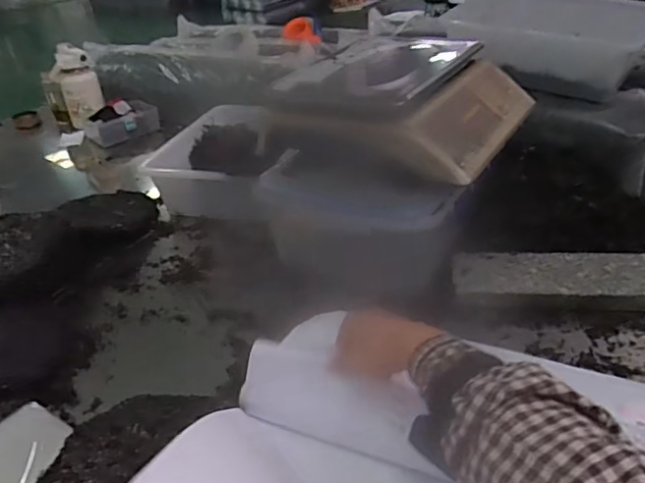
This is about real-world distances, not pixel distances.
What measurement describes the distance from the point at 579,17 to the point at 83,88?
1.23 metres

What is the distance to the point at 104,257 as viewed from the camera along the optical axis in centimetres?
94.8

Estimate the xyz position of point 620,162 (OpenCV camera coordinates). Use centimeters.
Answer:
(53.1, -14.1, 97.6)

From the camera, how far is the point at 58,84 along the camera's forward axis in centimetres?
149.0

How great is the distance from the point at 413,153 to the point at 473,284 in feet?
0.65

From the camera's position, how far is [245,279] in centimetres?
89.4

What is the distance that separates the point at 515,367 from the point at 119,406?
1.434ft

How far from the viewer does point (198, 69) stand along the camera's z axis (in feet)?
4.66

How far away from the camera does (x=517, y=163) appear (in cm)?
89.1

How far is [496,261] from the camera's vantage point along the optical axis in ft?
2.60

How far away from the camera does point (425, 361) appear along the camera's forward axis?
43.2 cm

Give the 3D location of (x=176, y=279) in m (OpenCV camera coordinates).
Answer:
(-0.243, 0.063, 0.914)

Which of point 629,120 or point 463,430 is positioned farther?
point 629,120

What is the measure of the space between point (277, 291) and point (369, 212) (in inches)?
7.65

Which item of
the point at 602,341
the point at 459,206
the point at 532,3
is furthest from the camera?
the point at 532,3

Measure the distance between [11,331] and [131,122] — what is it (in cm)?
79.7

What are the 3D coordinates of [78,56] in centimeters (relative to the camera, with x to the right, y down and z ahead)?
(-64.0, -48.5, 143.6)

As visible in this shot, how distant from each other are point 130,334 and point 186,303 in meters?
0.10

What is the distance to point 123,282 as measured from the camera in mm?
908

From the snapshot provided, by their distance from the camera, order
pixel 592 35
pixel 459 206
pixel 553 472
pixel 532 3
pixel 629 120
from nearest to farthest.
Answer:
pixel 553 472, pixel 459 206, pixel 629 120, pixel 592 35, pixel 532 3

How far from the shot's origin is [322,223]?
0.83 meters

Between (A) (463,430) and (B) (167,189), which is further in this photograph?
(B) (167,189)

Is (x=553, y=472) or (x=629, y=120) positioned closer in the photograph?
(x=553, y=472)
